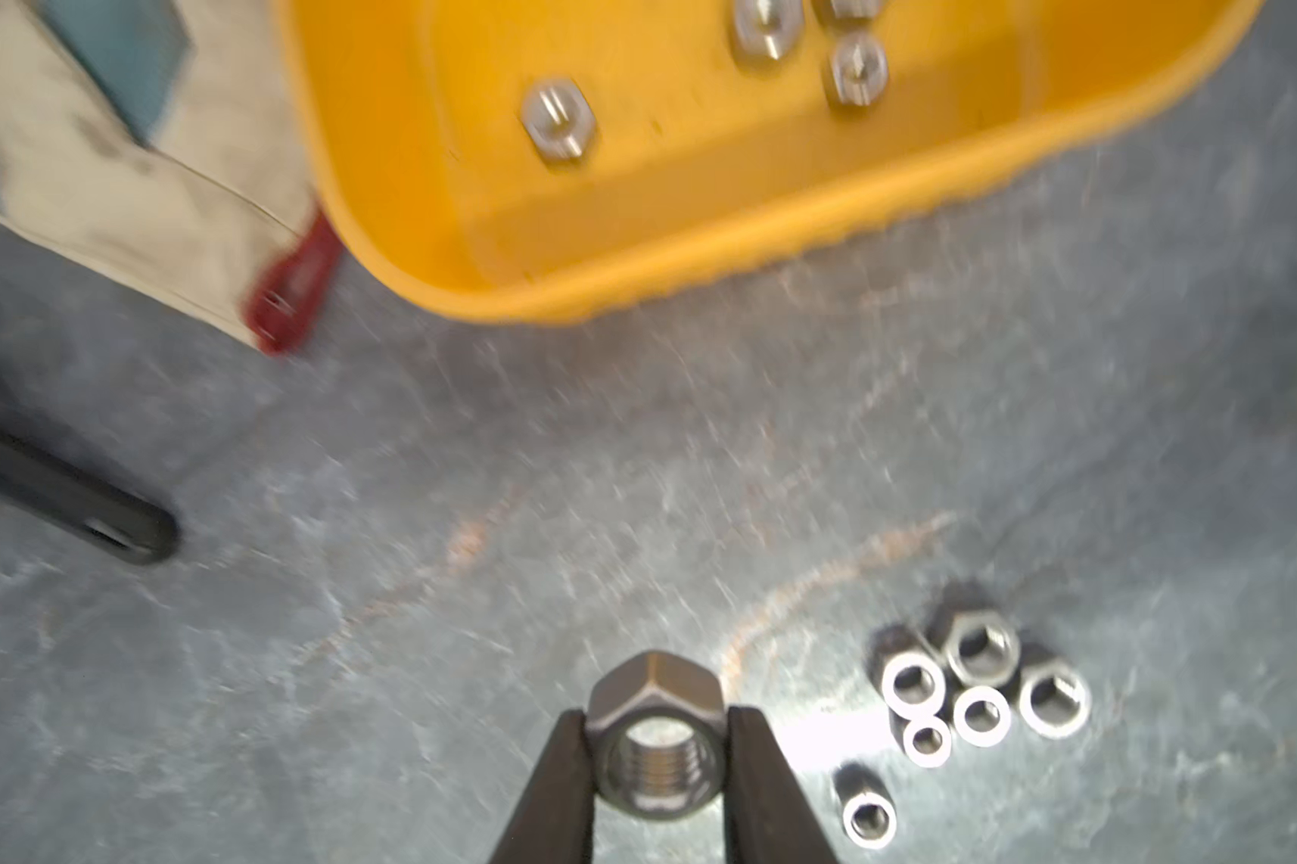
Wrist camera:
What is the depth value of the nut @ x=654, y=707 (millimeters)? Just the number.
85
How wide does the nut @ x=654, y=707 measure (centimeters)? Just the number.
2.3
